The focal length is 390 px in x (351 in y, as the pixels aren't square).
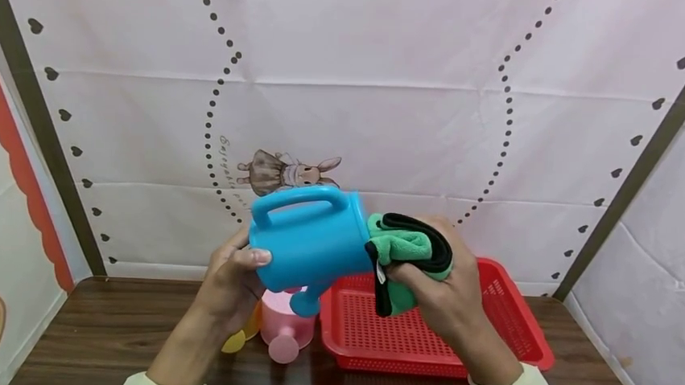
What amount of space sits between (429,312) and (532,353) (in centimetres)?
35.7

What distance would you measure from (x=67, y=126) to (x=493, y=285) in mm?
777

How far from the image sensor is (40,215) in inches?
23.57

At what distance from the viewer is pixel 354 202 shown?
0.383 m

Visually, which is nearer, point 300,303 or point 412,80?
point 300,303

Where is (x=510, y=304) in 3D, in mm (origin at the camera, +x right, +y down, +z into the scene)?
(287, 215, 681)

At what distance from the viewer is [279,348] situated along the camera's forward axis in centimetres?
51.5

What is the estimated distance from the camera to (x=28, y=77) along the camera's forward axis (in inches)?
20.60

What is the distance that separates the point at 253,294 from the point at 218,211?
290 mm

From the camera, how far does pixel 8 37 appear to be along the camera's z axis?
1.610ft

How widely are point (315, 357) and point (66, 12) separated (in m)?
0.654

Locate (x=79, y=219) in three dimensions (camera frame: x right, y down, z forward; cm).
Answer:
(-47.0, 5.3, 65.8)

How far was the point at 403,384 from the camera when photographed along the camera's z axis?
0.608m

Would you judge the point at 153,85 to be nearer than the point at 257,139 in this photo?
Yes

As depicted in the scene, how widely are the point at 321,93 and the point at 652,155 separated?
54.1 centimetres

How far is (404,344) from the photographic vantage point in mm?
677

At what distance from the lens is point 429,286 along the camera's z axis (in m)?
0.344

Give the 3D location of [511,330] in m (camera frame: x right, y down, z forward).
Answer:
(0.281, 0.257, 0.658)

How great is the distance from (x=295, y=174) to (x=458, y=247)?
14.00 inches

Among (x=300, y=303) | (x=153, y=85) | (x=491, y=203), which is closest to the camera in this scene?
(x=300, y=303)

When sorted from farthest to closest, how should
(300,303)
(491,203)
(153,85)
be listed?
(491,203) → (153,85) → (300,303)

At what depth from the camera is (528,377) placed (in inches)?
14.21
